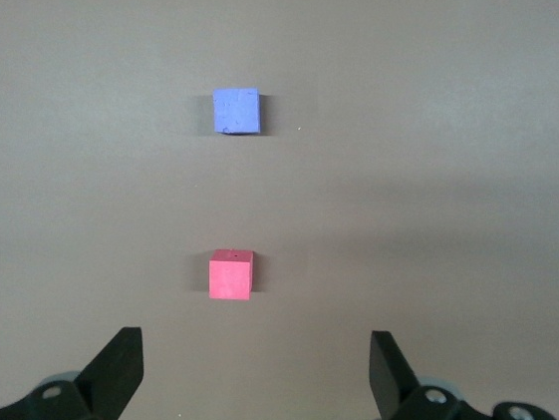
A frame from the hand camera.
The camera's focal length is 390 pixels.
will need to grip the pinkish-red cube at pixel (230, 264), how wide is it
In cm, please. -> Approx. 6.2 cm
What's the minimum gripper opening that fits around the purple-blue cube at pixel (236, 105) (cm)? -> Approx. 6.0 cm
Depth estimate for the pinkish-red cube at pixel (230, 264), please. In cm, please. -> Approx. 56.8 cm
